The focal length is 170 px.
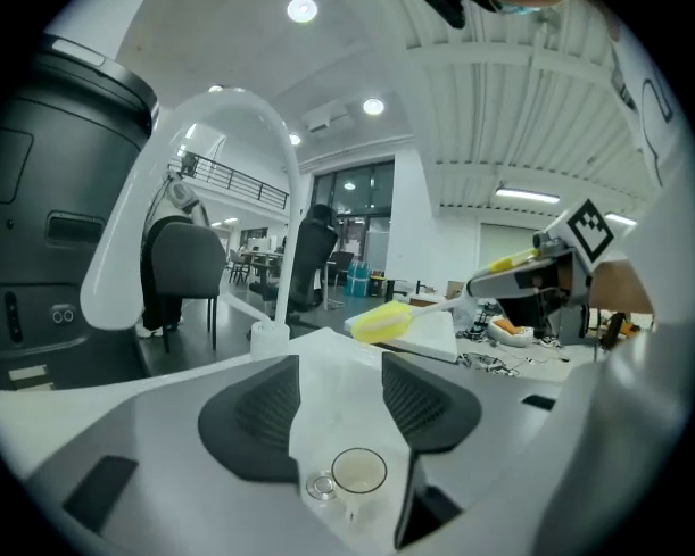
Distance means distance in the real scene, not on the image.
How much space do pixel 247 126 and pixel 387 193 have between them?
15.516 feet

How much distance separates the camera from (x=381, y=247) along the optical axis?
5.080 meters

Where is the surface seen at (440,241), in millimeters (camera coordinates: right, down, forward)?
(2410, -928, 4080)

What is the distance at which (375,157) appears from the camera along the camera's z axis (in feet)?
15.465

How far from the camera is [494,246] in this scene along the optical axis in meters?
3.558

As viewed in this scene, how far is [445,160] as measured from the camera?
2254mm

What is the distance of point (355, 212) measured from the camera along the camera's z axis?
5.435 m

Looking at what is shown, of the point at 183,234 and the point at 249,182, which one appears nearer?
the point at 183,234

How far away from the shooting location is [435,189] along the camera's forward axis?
290.8 cm

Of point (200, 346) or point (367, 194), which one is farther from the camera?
point (367, 194)

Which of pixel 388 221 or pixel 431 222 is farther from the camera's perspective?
pixel 388 221

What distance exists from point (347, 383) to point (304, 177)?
708.6 cm

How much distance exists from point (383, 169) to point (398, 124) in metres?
1.525

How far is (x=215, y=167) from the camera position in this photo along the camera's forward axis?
3.709 m

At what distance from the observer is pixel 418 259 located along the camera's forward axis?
431.7 centimetres

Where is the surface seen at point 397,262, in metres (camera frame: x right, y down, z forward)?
(1.359, -0.430, 4.546)

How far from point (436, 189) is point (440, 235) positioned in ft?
4.957

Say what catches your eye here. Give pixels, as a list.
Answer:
- cup [358, 471]
